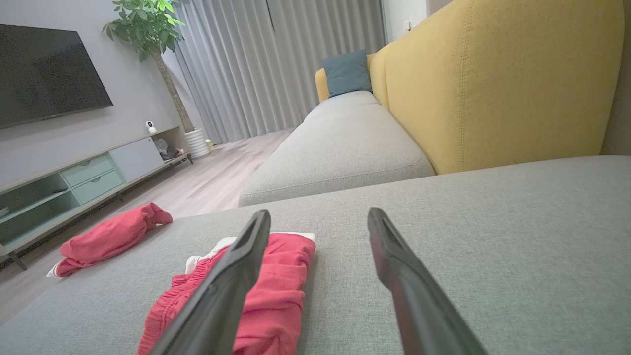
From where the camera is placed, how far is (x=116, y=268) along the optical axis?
15.91 inches

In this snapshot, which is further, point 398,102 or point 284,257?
point 398,102

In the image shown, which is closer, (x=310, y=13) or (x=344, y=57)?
(x=344, y=57)

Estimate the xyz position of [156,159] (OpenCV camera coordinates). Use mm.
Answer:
(-1697, -408, 2559)

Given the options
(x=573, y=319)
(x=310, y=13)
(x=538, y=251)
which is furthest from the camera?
(x=310, y=13)

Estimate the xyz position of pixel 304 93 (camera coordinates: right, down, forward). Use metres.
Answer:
(-0.164, -1.555, 3.610)

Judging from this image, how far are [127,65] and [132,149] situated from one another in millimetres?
1209

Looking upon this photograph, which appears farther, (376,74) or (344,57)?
(344,57)

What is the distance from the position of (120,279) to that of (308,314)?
327 mm

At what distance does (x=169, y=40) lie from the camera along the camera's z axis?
9.348 ft

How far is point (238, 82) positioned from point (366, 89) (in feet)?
6.989

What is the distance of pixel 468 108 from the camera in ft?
1.581

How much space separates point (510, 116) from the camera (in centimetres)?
45.8

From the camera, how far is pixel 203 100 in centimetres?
386.9

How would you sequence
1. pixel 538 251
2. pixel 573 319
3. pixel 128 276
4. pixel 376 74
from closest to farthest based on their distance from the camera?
pixel 573 319 < pixel 538 251 < pixel 128 276 < pixel 376 74

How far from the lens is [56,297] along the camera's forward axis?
0.380m

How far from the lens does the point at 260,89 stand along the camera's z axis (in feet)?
12.057

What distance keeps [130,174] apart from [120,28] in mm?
1763

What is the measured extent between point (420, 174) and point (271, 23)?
11.861 ft

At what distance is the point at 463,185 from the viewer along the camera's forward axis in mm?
365

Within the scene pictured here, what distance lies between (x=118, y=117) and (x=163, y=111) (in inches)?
26.69

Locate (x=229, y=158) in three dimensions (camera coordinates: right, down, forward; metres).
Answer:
(-1.033, -0.478, 2.916)

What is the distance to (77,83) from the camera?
2097 mm
